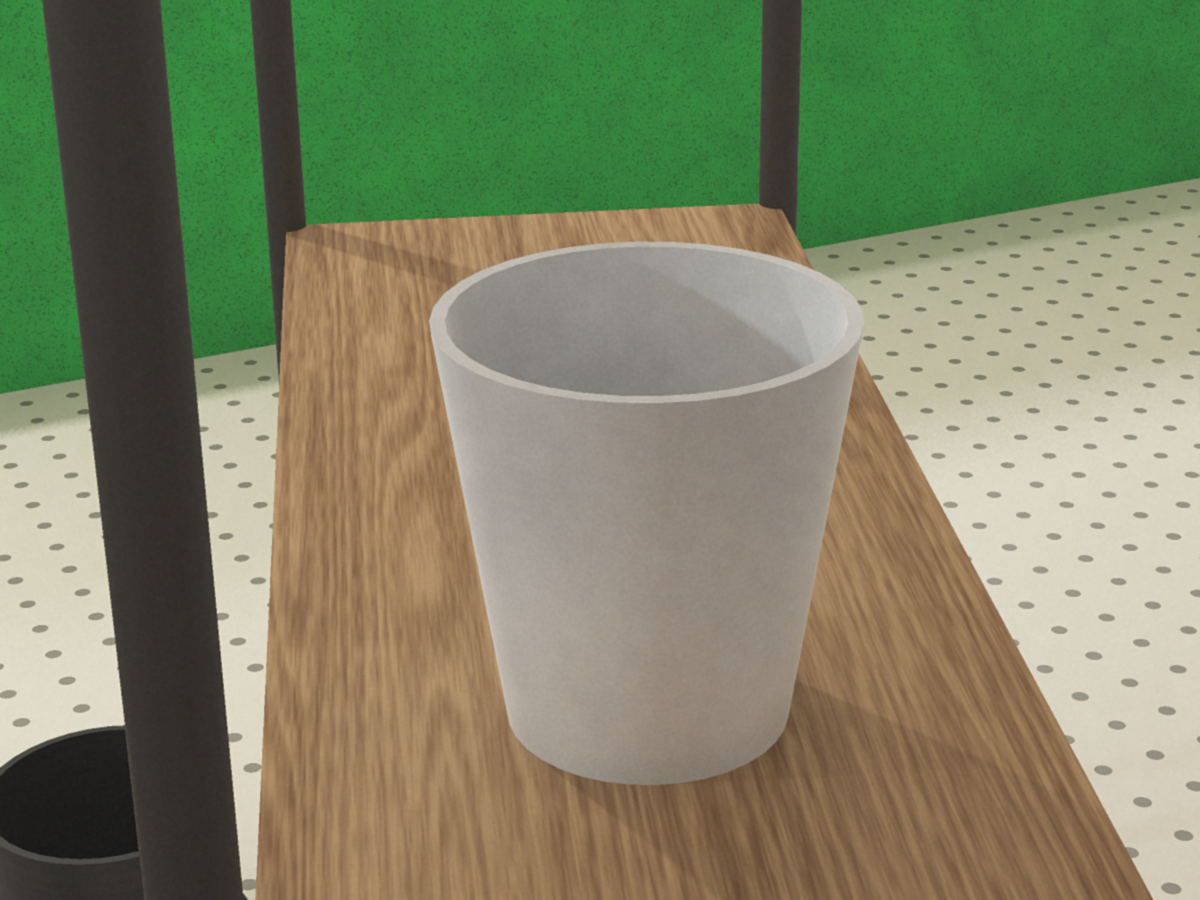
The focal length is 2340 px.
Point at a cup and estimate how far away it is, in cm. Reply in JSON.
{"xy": [647, 498], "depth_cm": 41.8}
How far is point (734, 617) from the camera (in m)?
0.44
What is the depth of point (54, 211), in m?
1.32
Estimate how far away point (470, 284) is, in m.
0.46
